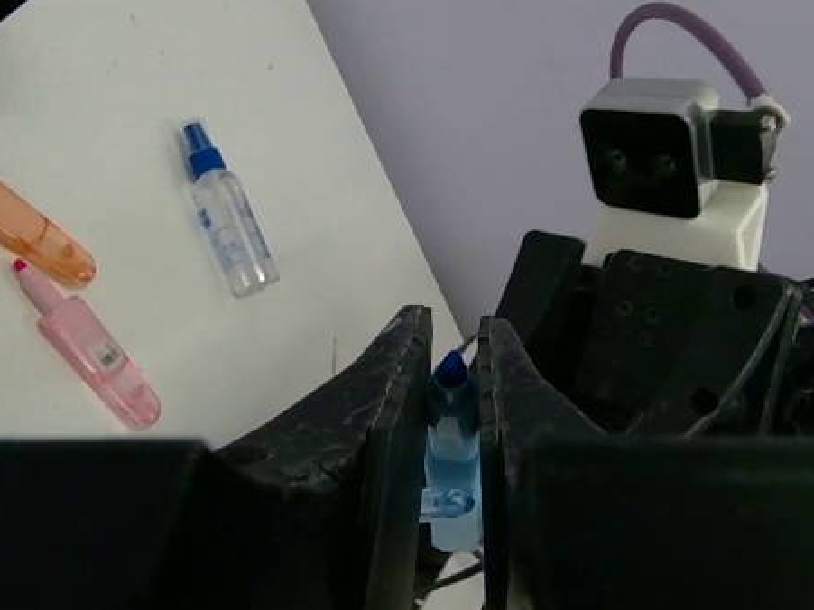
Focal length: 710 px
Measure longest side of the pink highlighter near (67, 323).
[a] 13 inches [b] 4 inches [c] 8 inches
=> [b]
